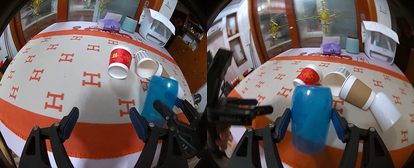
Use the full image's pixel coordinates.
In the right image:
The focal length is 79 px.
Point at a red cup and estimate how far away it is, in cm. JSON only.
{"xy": [308, 77], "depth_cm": 21.5}
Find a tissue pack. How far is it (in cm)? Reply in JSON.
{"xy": [330, 48], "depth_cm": 47.2}
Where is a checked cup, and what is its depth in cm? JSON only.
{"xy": [336, 78], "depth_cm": 19.2}
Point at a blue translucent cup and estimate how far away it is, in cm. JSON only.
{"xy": [311, 119], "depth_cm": 9.6}
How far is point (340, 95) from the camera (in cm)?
18.2
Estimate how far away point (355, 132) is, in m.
0.062
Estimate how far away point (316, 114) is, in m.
0.096
